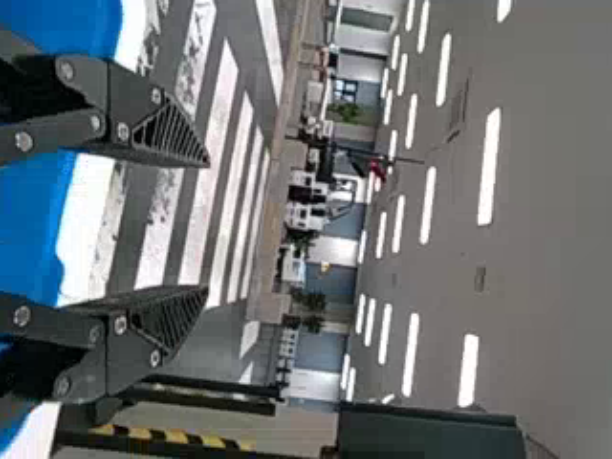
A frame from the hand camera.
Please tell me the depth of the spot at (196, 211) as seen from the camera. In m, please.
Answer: 3.218 m
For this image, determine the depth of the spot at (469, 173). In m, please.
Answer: 4.769 m
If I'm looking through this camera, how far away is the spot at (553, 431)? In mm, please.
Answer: 2560 mm
